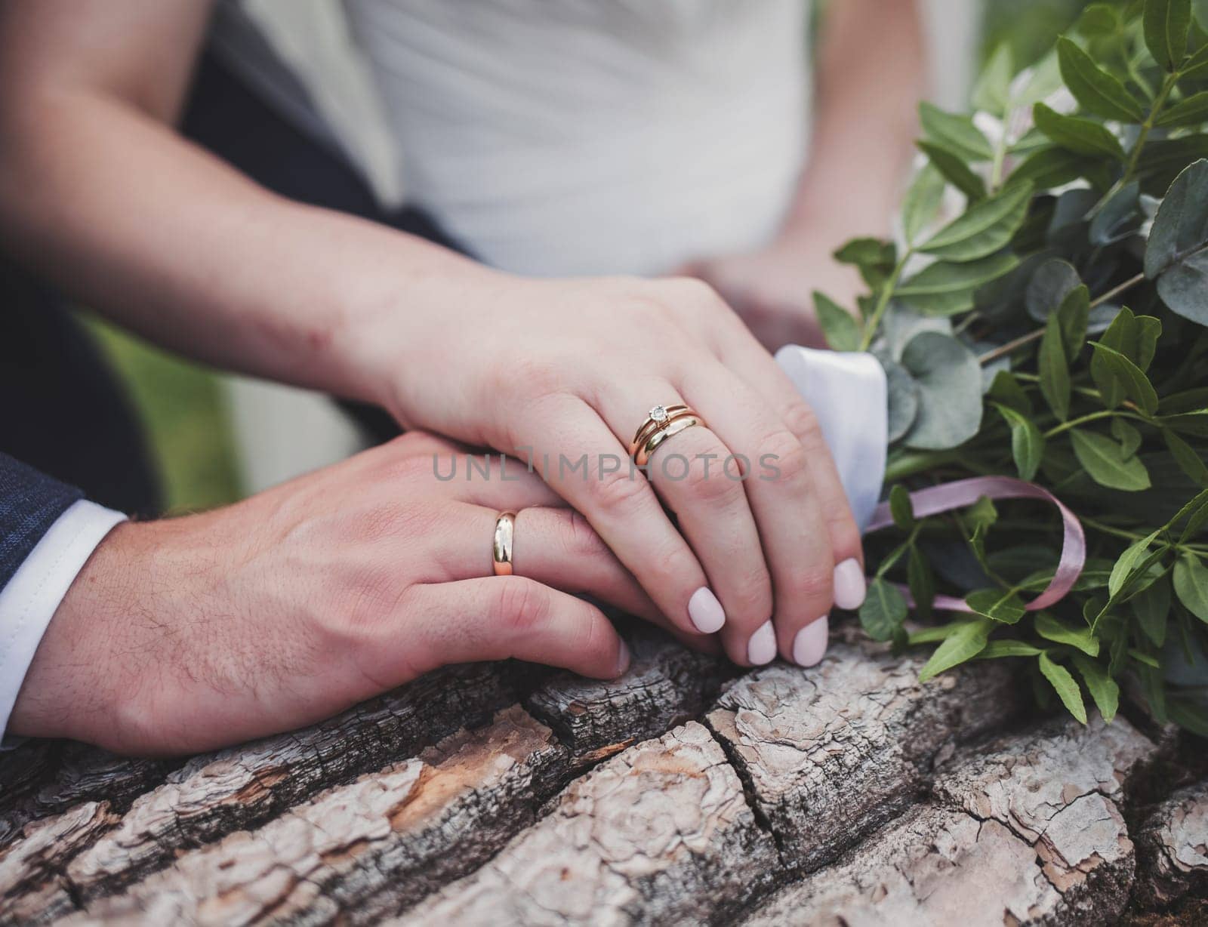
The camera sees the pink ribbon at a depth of 309mm.
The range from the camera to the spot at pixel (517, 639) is 286mm.
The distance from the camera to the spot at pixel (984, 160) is 341mm.
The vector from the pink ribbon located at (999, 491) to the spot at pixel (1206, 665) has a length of 76mm.
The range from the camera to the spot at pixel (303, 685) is 284mm.
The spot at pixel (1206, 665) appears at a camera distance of 298mm.
